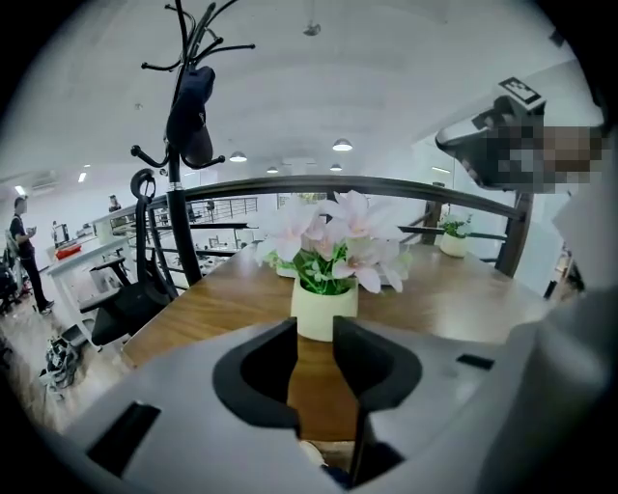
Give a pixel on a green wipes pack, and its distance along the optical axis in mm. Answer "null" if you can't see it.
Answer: null
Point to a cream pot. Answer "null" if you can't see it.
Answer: <323, 309>
